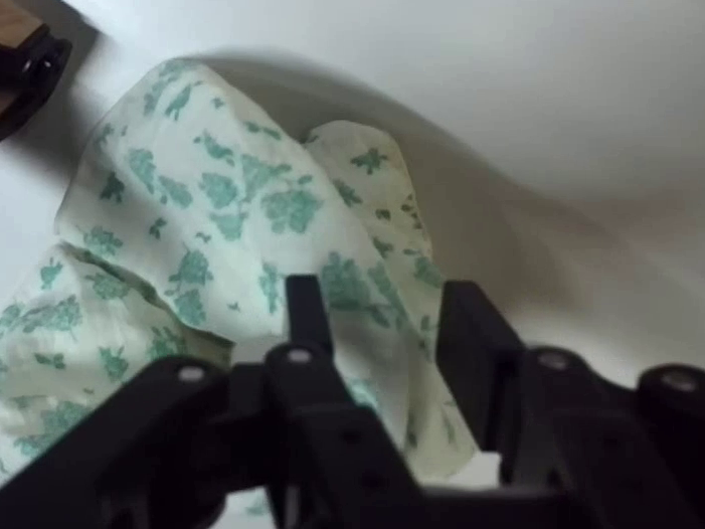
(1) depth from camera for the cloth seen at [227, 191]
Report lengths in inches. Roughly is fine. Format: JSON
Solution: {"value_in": 9}
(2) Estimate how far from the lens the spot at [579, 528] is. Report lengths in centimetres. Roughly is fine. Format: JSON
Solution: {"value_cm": 9}
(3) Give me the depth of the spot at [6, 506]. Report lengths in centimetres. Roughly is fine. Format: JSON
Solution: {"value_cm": 9}
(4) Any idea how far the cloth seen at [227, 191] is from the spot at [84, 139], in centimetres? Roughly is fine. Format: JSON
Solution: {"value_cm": 7}
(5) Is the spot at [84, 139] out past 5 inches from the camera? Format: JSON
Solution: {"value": true}
